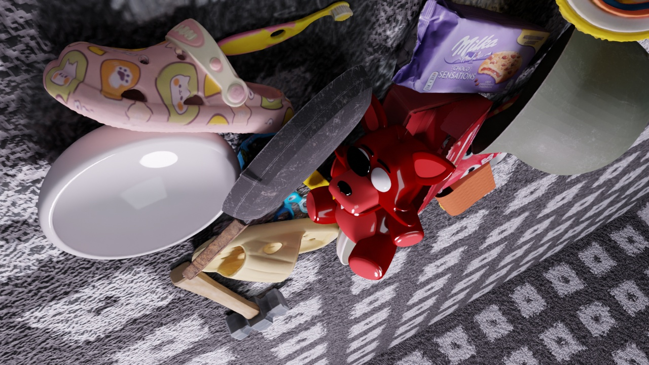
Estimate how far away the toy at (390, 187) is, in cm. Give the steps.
Edge pixels: (423, 143), (340, 261)
Actual size ≈ 17.8 cm
Size in pixels = √((423 - 340)² + (261 - 143)²) = 144 px
Focal length ≈ 470 px
Depth = focal length × actual size / size in pixels = 470 × 17.8 / 144 = 58.1 cm
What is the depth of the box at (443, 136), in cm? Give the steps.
Edge pixels: (419, 92), (419, 213)
Actual size ≈ 16.6 cm
Size in pixels = 213 - 92 = 121 px
Depth = focal length × actual size / size in pixels = 470 × 16.6 / 121 = 64.5 cm
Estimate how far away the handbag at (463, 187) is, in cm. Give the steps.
Edge pixels: (439, 205), (492, 171)
Actual size ≈ 12.0 cm
Size in pixels = √((492 - 439)² + (205 - 171)²) = 63 px
Depth = focal length × actual size / size in pixels = 470 × 12.0 / 63 = 89.5 cm
